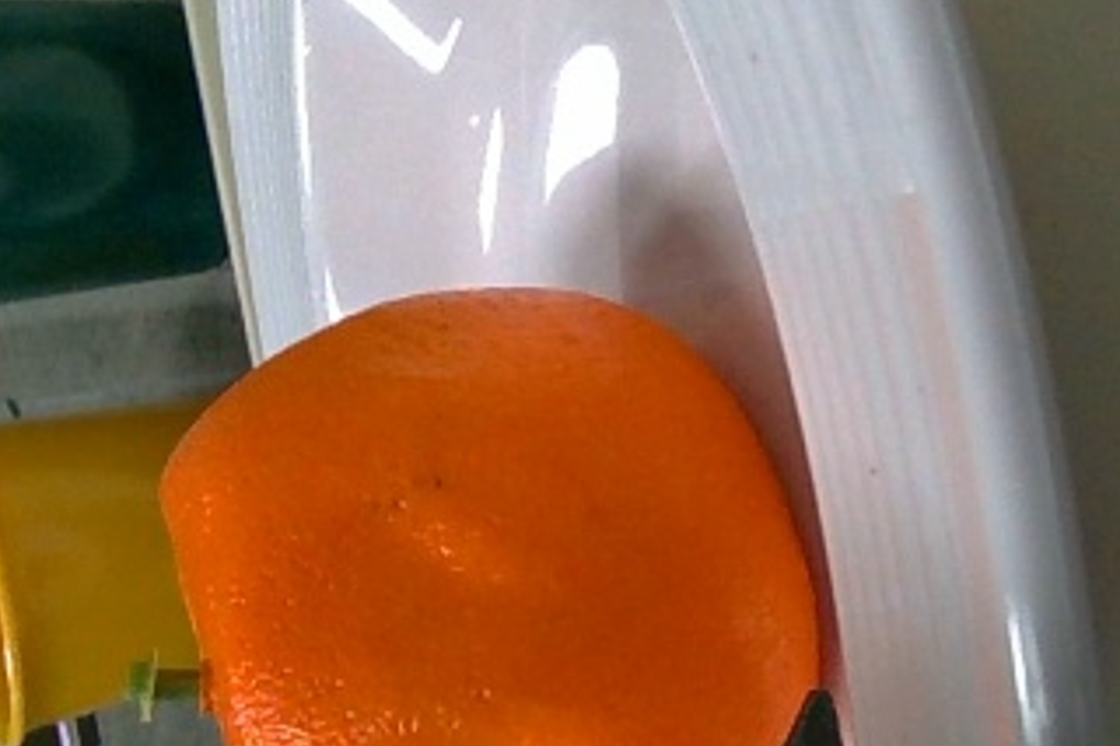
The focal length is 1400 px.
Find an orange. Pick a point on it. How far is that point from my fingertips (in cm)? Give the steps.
Where the fingertips would meet: at (860, 726), depth ≈ 10.0 cm
Orange: at (495, 579), depth ≈ 12.2 cm
Forward = object depth − fingertip depth = 12.2 − 10.0 = 2.2 cm
Right of the fingertips ≈ -3.0 cm
Down from the fingertips ≈ -0.8 cm
Distance = √(forward² + right² + down²) = √(2.2² + (-3.0)² + (-0.8)²) = 3.8 cm
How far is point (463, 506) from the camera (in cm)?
12.3
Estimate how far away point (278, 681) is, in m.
0.121
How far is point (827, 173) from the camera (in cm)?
6.8
